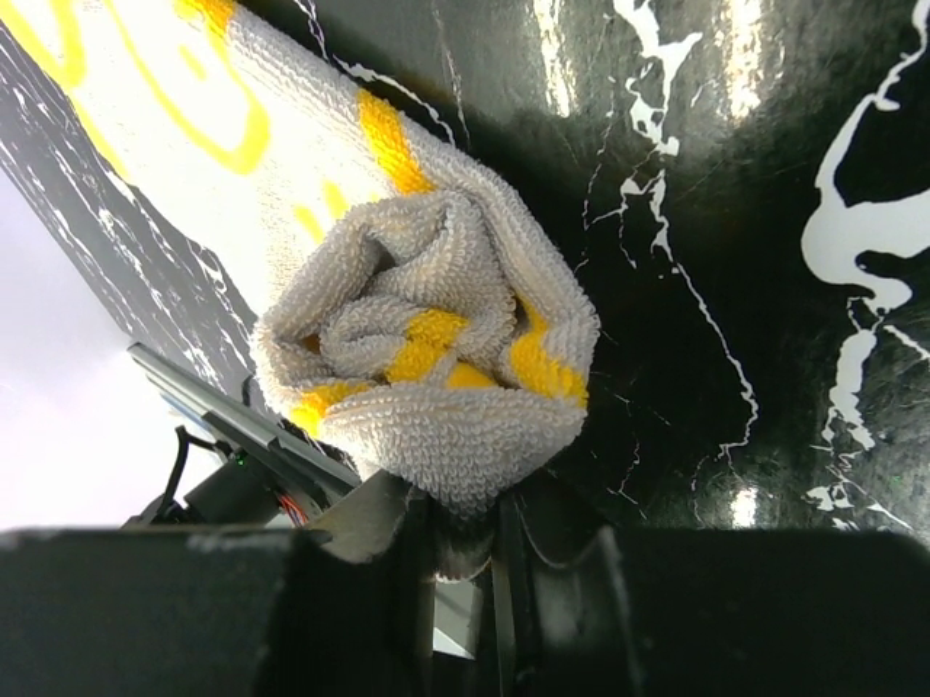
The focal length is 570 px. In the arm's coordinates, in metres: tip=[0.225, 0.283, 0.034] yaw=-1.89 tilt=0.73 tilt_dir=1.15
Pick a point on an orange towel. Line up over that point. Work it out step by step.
Orange towel: at (438, 365)
Where the gripper would land: (522, 376)
Error right in the image ≈ 0.006 m (as if seen from straight overhead; perspective puts the point's pixel left of the landing spot)
Error up in the image ≈ 0.041 m
Image right, in the arm's axes = (cos(yaw), sin(yaw)) = (cos(-1.89), sin(-1.89)) = (-0.314, -0.949)
Image up, in the arm's axes = (-sin(yaw), cos(yaw)) = (0.949, -0.314)
Move = error right × image right + error up × image up = 0.006 × (-0.314, -0.949) + 0.041 × (0.949, -0.314) = (0.037, -0.019) m
New position = tip + move = (0.225, 0.283) + (0.037, -0.019) = (0.262, 0.264) m
Length of the move = √(0.037² + (-0.019)²) = 0.042 m
Already lined up (within 0.02 m)? 0.042 ≥ 0.02, so no
